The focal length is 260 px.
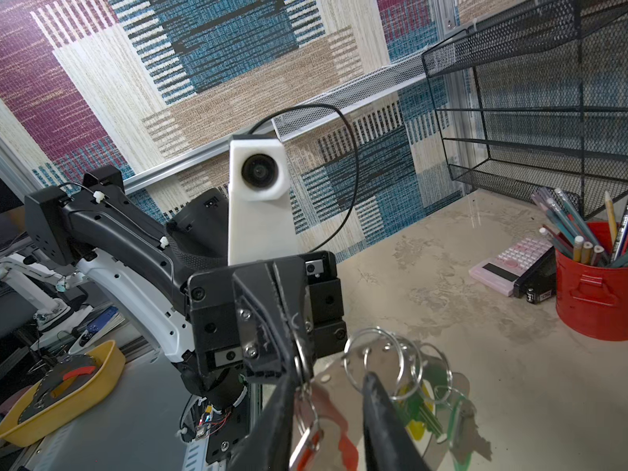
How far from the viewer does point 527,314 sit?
397 millimetres

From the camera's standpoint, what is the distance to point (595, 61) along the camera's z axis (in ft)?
1.33

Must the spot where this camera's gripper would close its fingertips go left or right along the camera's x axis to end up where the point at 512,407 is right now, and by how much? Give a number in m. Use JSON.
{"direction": "right", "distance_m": 0.241}

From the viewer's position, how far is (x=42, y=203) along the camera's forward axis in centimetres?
31.3

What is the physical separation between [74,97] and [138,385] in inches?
24.72

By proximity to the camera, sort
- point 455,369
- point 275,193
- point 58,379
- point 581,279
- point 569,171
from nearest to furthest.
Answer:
point 275,193 → point 581,279 → point 455,369 → point 569,171 → point 58,379

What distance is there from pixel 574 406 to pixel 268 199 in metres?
0.41

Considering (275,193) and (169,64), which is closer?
(275,193)

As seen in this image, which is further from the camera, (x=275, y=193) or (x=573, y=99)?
(x=573, y=99)

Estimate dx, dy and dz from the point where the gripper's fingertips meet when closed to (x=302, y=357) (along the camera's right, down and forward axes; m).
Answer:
(-0.009, -0.002, 0.016)

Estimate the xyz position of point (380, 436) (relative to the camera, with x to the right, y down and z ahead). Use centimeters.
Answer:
(1.7, 4.7, 6.6)

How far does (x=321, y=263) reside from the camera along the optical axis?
0.664 feet

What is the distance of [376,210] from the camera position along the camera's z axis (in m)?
0.80

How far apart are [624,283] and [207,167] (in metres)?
0.76

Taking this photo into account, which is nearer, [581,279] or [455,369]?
[581,279]

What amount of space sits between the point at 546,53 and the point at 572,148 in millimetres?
176

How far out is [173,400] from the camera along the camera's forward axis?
23.09 inches

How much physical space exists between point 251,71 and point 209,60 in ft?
0.29

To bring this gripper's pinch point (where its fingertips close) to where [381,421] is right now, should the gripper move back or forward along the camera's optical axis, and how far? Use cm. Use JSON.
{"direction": "back", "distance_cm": 2.5}

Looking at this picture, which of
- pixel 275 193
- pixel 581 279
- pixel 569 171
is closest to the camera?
pixel 275 193

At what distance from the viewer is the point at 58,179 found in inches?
24.89

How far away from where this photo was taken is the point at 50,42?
54.9cm

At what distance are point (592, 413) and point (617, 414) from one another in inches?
0.83

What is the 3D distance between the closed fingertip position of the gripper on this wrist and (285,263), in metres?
0.09

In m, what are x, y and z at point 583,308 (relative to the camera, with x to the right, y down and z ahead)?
(0.350, 0.089, 0.323)

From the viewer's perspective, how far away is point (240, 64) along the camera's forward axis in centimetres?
61.2

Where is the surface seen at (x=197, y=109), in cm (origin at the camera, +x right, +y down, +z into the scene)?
(-26.8, -27.3, 63.0)
